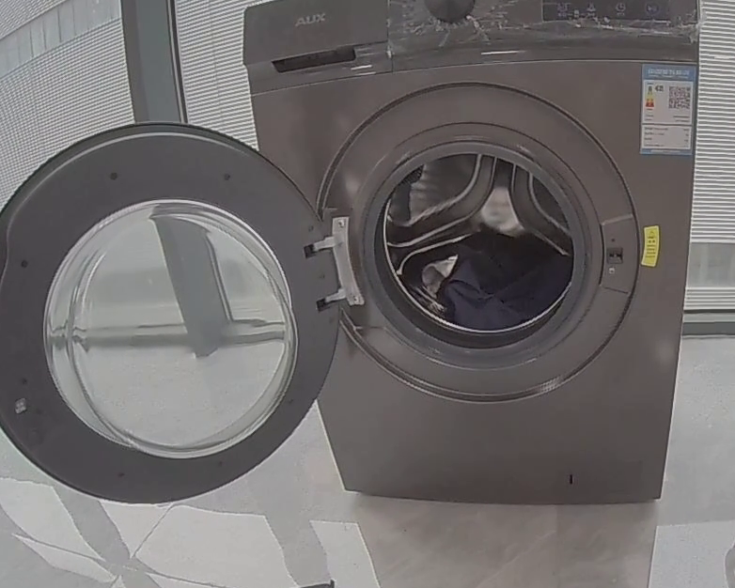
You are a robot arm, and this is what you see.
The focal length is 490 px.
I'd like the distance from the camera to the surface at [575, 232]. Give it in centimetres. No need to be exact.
~59 cm
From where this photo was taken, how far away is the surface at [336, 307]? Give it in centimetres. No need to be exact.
~71 cm
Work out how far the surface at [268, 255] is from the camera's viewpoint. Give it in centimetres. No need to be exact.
~64 cm
